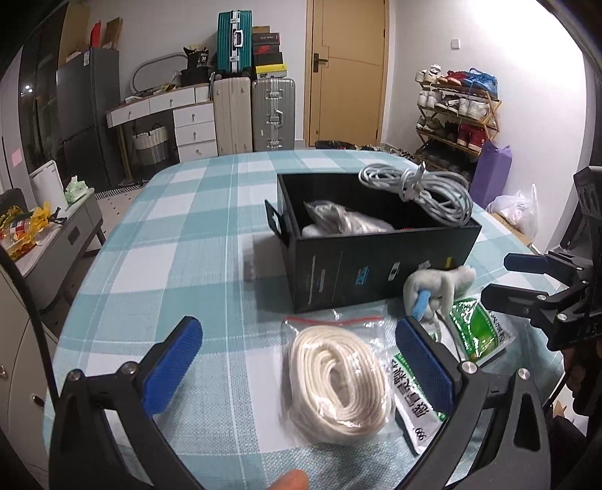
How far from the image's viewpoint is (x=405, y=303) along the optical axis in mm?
168

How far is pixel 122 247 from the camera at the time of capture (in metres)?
0.24

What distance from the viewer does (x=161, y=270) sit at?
211 mm

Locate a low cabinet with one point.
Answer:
[57,241]

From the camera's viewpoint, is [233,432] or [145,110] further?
[145,110]

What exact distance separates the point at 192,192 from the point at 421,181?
1.145ft

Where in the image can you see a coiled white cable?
(421, 192)

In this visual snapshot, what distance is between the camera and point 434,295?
0.17 m

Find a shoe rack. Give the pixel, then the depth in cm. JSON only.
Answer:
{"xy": [455, 113], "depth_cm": 102.4}

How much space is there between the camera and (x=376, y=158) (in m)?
0.56

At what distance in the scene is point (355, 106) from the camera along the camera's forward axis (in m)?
2.02

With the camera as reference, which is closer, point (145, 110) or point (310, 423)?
point (310, 423)

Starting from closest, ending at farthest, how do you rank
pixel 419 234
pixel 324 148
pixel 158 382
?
1. pixel 158 382
2. pixel 419 234
3. pixel 324 148

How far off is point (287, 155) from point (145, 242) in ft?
1.31

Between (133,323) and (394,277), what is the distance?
0.744 ft

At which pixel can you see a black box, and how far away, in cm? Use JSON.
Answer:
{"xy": [376, 271], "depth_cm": 16.6}

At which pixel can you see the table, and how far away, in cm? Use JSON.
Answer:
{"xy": [181, 241], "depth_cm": 25.0}

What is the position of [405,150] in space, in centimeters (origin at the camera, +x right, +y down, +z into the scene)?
(105.8, -100.4, 197.3)

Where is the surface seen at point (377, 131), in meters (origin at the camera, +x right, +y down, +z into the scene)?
(0.882, -1.337, 2.233)

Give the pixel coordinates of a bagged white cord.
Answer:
(346, 222)

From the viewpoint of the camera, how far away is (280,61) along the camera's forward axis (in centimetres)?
137.5

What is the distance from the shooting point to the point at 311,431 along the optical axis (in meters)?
0.11

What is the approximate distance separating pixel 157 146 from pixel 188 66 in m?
0.71
